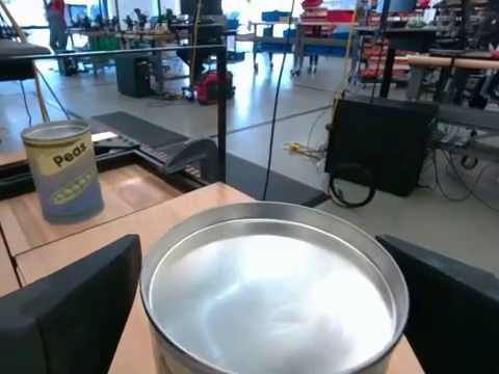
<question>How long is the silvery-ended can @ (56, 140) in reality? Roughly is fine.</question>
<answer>about 4 in</answer>
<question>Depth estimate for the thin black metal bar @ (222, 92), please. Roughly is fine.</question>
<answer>about 13 in</answer>
